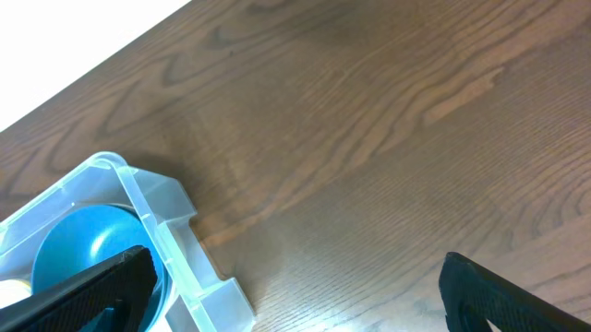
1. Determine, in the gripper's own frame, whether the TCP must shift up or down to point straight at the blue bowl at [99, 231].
down
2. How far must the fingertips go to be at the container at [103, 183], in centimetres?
34 centimetres
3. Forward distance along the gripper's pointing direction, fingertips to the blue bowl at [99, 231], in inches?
10 inches
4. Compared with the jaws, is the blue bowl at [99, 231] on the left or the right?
left
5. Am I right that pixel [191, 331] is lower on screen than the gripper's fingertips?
yes
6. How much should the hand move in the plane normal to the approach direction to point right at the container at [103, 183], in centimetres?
23 centimetres to the left, then 9 centimetres down
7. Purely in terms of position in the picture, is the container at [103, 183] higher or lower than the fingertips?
higher
